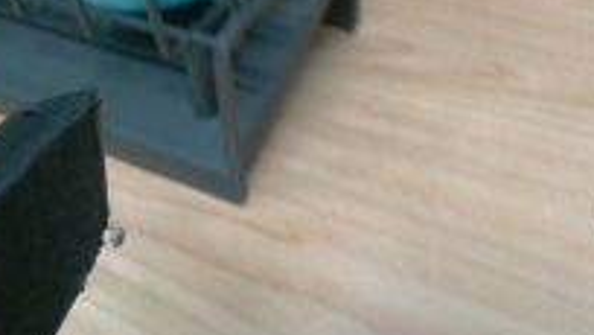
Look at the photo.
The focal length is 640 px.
<question>Which has more distance from the camera: the spot at pixel <16, 234> or the spot at pixel <13, 50>?
A) the spot at pixel <16, 234>
B) the spot at pixel <13, 50></question>
<answer>B) the spot at pixel <13, 50></answer>
<question>How far is it from the spot at pixel <476, 85> over to the spot at pixel <138, 246>?
A) 22 centimetres
B) 13 centimetres</question>
<answer>B) 13 centimetres</answer>
<question>Kindly provide the distance between the spot at pixel <248, 164> and the spot at pixel <13, 50>.
A) 6 centimetres
B) 10 centimetres
C) 18 centimetres</question>
<answer>B) 10 centimetres</answer>
<question>Depth reading at the spot at pixel <248, 112>?
A) 19 centimetres
B) 51 centimetres
C) 31 centimetres
D) 12 centimetres</question>
<answer>A) 19 centimetres</answer>
<question>Is the spot at pixel <138, 246> located more distant from the camera compared to the spot at pixel <476, 85>?
A) Yes
B) No</question>
<answer>B) No</answer>
